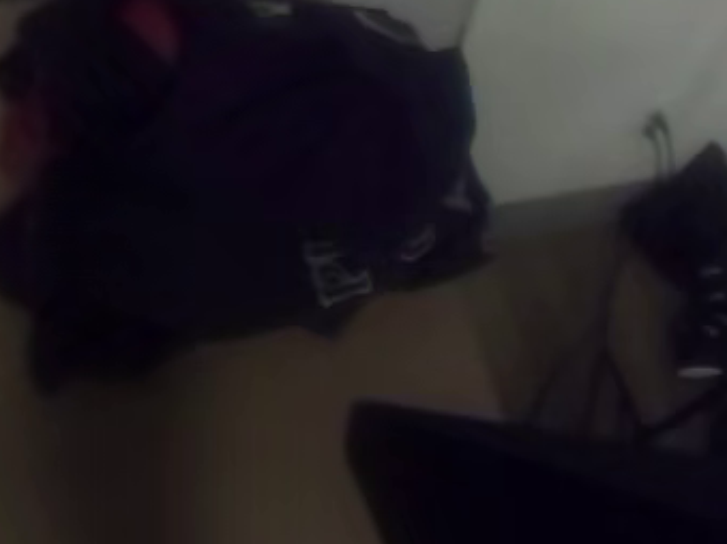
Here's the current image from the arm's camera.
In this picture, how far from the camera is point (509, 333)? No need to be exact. Approximately 152 cm
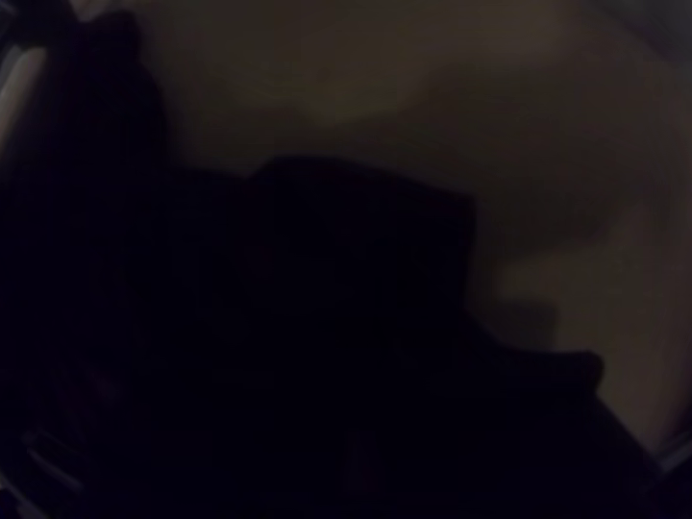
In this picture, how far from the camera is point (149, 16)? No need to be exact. Approximately 19 cm
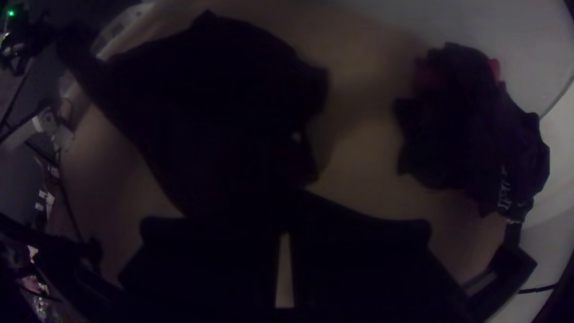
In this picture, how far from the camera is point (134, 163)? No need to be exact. Approximately 27 cm
